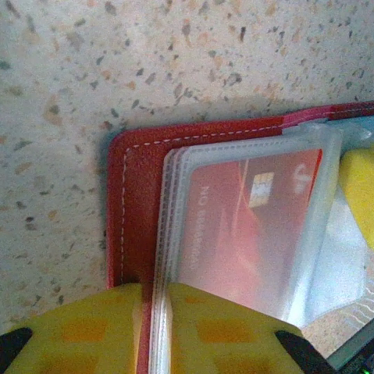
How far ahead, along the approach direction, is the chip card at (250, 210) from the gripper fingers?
17 mm
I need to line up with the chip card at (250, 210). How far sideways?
Right: 31 mm
